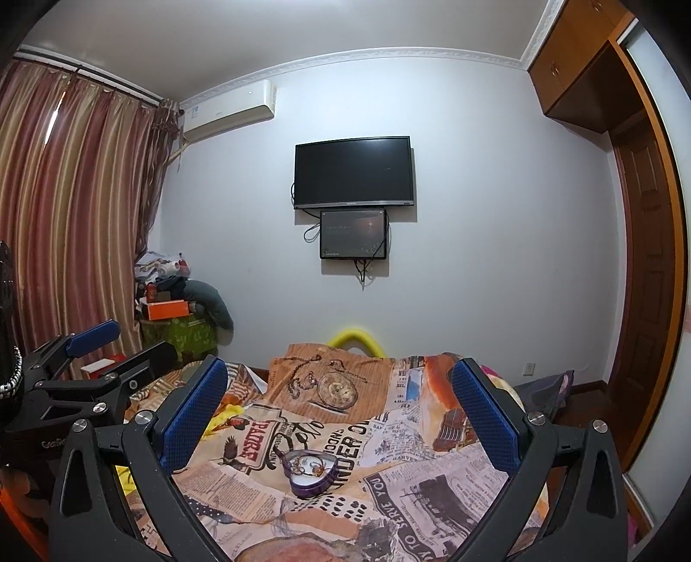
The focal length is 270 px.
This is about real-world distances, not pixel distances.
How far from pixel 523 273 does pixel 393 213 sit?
35.98 inches

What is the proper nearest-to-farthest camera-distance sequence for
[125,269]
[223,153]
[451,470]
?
1. [451,470]
2. [125,269]
3. [223,153]

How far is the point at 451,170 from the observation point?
142.5 cm

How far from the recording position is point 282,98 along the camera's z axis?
1.634 m

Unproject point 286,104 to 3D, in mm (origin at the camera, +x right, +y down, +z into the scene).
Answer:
(-369, -1346, 1632)

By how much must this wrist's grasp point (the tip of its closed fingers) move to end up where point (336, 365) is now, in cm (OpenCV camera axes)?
(-0.1, 23.3, 74.8)

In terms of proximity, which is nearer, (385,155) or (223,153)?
(385,155)

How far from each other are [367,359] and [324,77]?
1.921m

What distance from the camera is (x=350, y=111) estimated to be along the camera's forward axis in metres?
1.532

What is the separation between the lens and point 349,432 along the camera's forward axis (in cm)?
52.3

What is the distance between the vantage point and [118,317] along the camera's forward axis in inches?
55.05

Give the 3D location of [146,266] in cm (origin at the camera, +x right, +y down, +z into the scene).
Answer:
(-145.3, -14.6, 166.6)

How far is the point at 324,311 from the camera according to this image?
1692mm

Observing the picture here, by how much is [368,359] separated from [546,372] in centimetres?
142.7

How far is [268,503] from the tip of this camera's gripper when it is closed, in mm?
383

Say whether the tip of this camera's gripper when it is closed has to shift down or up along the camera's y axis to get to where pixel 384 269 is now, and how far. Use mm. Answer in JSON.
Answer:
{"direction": "up", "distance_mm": 132}

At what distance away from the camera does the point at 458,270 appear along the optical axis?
1473 mm

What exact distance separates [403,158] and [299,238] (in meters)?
0.824

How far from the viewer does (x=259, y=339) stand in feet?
5.974

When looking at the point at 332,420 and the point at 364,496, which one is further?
the point at 332,420

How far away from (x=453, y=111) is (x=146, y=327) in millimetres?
2549

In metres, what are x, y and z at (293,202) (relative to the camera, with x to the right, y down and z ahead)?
(-0.267, -0.519, 1.603)

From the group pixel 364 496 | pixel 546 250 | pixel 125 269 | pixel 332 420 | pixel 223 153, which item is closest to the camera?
pixel 364 496

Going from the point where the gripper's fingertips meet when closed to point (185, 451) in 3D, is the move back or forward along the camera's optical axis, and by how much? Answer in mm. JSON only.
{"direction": "back", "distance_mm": 58}

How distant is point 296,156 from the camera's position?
5.146 feet

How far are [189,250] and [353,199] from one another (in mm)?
1365

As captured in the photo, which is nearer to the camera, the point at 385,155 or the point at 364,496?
the point at 364,496
